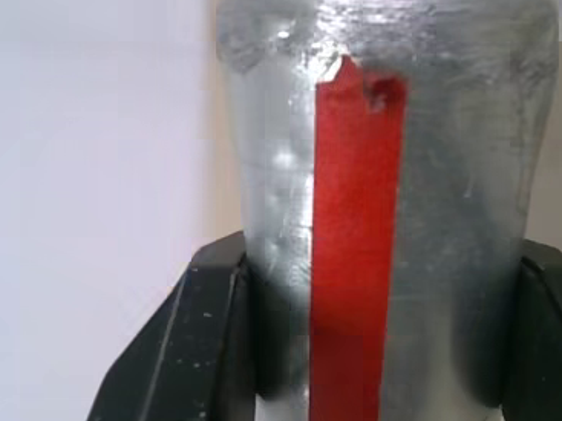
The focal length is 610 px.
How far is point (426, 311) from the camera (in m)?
0.073
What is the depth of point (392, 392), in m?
0.077
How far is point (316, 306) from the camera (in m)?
0.074
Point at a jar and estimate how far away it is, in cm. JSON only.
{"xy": [382, 213], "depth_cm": 6.8}
